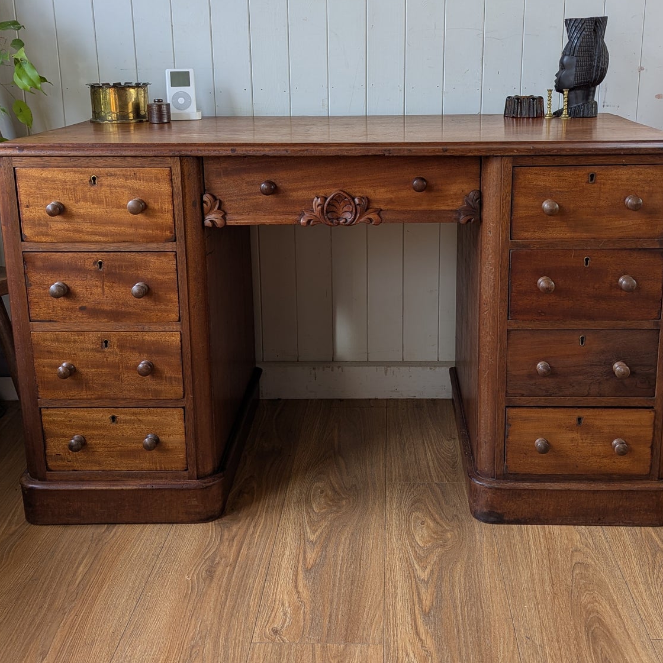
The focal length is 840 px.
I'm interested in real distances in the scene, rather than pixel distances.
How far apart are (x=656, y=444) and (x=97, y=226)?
1.33 m

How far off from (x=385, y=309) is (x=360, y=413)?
33 cm

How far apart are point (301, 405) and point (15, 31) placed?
4.52 feet

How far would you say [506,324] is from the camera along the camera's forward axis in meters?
1.86

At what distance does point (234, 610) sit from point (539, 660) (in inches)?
23.1

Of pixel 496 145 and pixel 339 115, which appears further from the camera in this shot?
pixel 339 115

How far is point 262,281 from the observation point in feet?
8.53

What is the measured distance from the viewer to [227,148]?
5.78 ft

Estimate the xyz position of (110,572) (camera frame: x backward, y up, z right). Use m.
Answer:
(-1.80, -0.51, -0.47)

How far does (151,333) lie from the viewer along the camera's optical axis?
188 cm

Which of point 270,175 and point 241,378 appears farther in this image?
point 241,378

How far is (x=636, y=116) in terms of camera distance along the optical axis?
2373mm

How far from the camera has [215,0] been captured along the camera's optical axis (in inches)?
91.9

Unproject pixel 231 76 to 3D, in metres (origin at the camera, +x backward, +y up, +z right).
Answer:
(-2.39, 0.73, -0.29)

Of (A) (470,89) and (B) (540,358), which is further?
(A) (470,89)

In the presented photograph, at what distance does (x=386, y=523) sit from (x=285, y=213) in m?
0.75

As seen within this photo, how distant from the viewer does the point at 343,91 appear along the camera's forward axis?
239cm

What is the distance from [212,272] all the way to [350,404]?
2.76 feet

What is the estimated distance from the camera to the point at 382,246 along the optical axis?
2.54 metres

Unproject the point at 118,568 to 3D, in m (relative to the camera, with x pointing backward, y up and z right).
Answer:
(-1.82, -0.51, -0.46)

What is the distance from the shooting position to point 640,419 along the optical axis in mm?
1891
